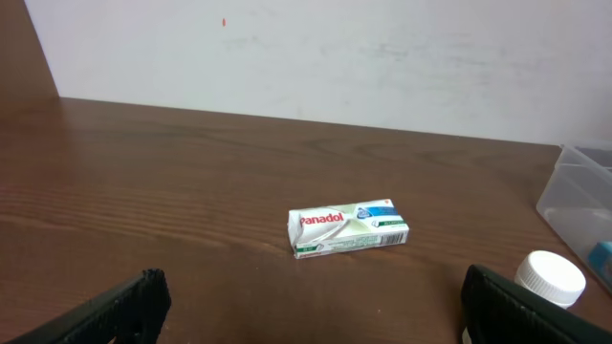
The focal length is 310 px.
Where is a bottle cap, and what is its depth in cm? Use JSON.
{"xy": [549, 280], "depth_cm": 17.3}
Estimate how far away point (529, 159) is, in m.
0.542
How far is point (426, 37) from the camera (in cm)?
51.4
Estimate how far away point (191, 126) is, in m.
0.556
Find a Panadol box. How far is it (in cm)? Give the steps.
Position in the image: (348, 229)
Edges: (288, 235), (405, 221)
Span in the image = √((405 − 288)² + (235 − 221)²) = 118 px
Physical span ≈ 12.5 cm
Distance = focal length × physical span / span in the image = 310 × 12.5 / 118 = 32.8 cm
